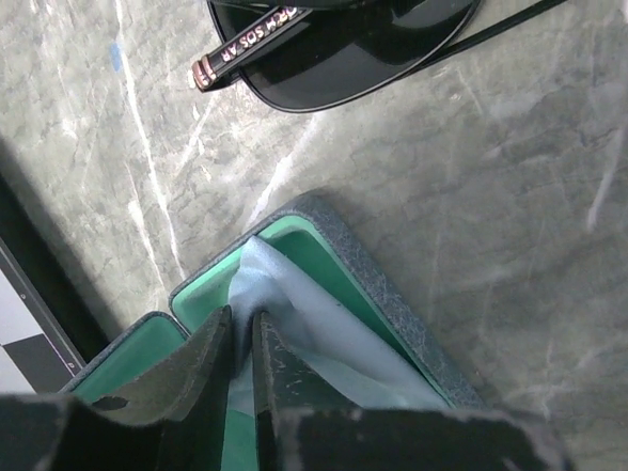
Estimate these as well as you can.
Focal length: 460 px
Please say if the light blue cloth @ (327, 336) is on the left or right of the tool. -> right
